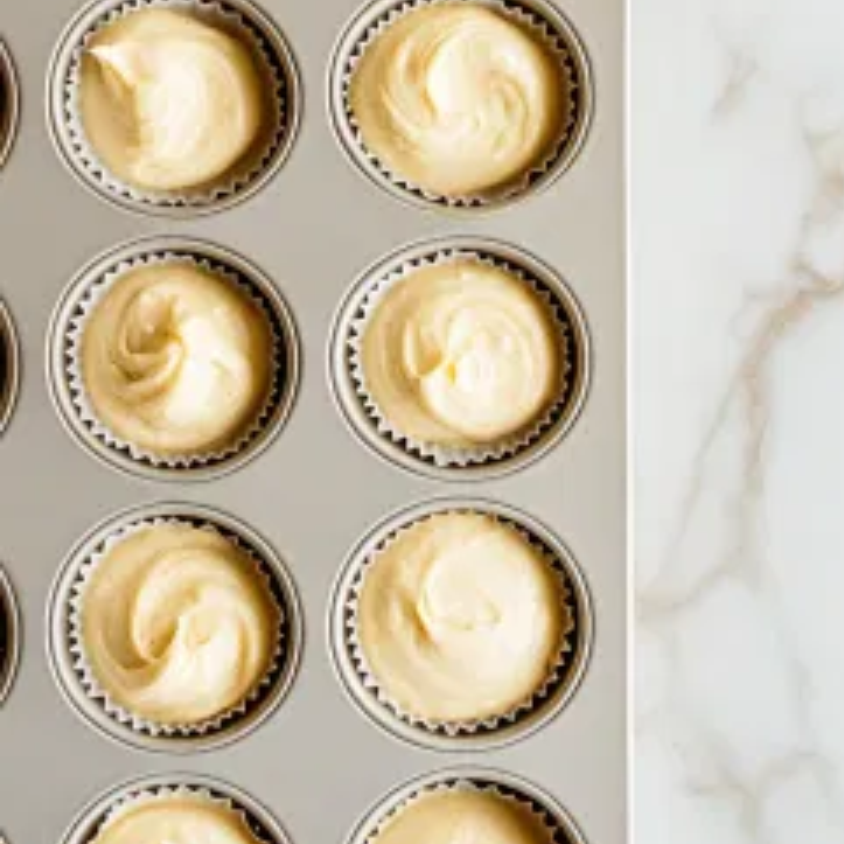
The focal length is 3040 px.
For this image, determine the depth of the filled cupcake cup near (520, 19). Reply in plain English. Looking through the camera, the filled cupcake cup near (520, 19) is about 83.0 cm away.
